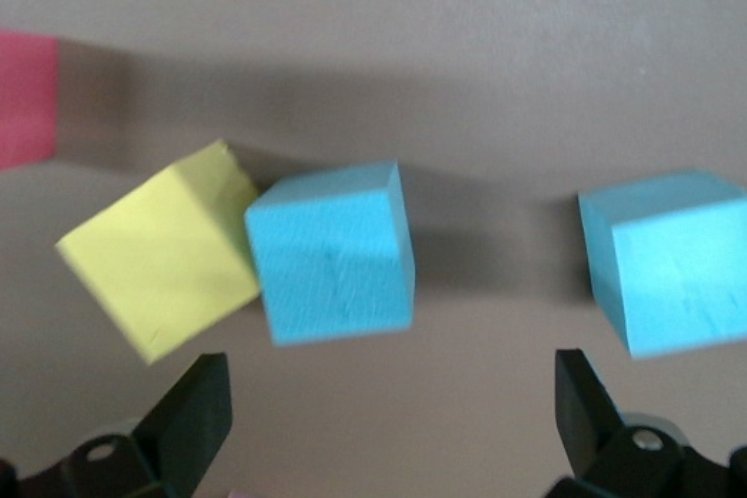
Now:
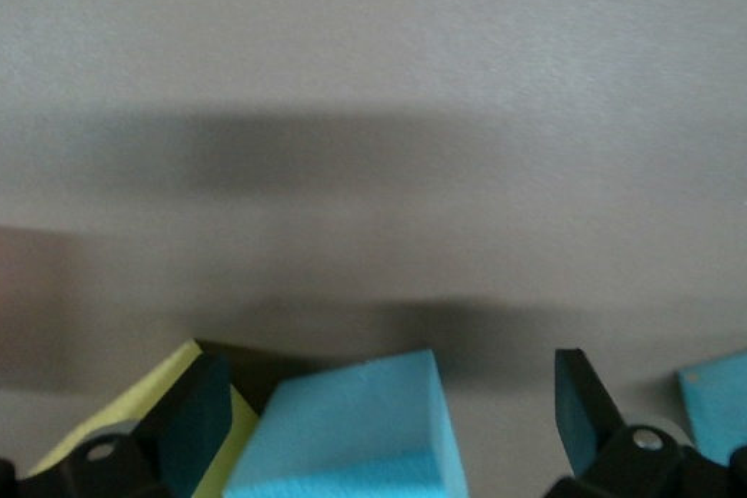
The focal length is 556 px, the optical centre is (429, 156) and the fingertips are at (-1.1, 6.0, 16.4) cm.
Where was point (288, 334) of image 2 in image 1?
[293, 140]
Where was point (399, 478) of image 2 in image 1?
[362, 215]
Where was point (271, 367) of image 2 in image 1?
[278, 162]
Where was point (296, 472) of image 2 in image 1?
[295, 201]
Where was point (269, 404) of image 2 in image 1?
[274, 184]
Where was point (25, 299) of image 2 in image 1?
[96, 101]
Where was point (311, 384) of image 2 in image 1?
[306, 175]
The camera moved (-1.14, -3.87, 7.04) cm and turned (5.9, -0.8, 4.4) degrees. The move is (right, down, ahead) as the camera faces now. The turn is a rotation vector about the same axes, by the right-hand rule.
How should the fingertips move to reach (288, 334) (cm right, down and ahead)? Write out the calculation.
Match in image 1: (293, 140)
Lens distortion: small
Without the rotation = (293, 140) rotated by (-5.9, 0.8, -4.4) degrees = (302, 207)
Parallax in y = 207 − 334 = -127 px
Pixels from centre = 207 − 156 = 51 px
Depth = (focal length × move down − pixels from centre × move ahead) / parallax = (556 × (-3.87) − 51 × 7.04) / (-127) = (-2151.72 − 359.04) / (-127) = -2510.76 / (-127) = 19.8 cm
Right of the camera = (x − centre x) × depth / focal length = (288 − 429) × 19.8 / 556 = -5.0 cm
Down from the camera = (y − centre y) × depth / focal length = (334 − 156) × 19.8 / 556 = 6.3 cm
From the fingertips = (right, down, depth) − fingertips = (-5.0, 6.3, 19.8) − (-1.1, 6.0, 16.4) = (-3.9, 0.3, 3.4) cm
Between the fingers? no
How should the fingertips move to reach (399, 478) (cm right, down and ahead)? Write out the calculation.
Match in image 1: (362, 215)
Lens distortion: small
Without the rotation = (362, 215) rotated by (-5.9, 0.8, -4.4) degrees = (376, 278)
Parallax in y = 278 − 478 = -200 px
Pixels from centre = 278 − 156 = 122 px
Depth = (focal length × move down − pixels from centre × move ahead) / parallax = (556 × (-3.87) − 122 × 7.04) / (-200) = (-2151.72 − 858.88) / (-200) = -3010.6 / (-200) = 15.1 cm
Right of the camera = (x − centre x) × depth / focal length = (399 − 429) × 15.1 / 556 = -0.8 cm
Down from the camera = (y − centre y) × depth / focal length = (478 − 156) × 15.1 / 556 = 8.7 cm
From the fingertips = (right, down, depth) − fingertips = (-0.8, 8.7, 15.1) − (-1.1, 6.0, 16.4) = (0.3, 2.7, -1.3) cm
Between the fingers? no
